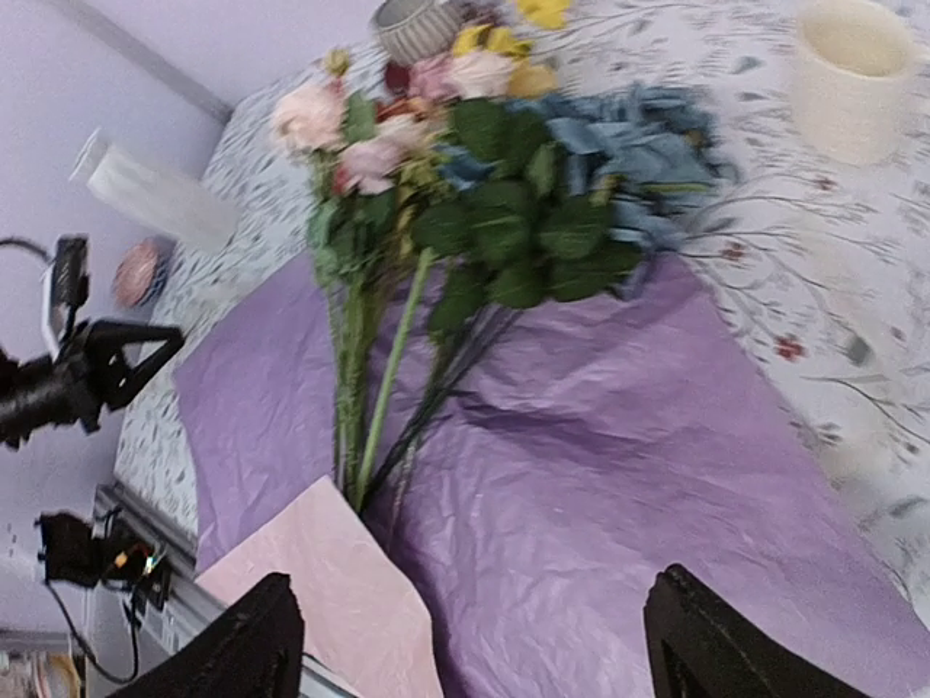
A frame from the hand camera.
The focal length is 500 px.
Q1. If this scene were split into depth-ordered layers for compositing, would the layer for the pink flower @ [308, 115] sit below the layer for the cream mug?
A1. Yes.

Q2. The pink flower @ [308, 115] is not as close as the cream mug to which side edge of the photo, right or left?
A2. Right.

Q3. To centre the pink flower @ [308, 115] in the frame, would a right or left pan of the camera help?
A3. Left.

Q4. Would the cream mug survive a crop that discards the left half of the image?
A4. Yes.

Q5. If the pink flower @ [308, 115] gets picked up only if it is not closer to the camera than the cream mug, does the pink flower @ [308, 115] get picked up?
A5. Yes.

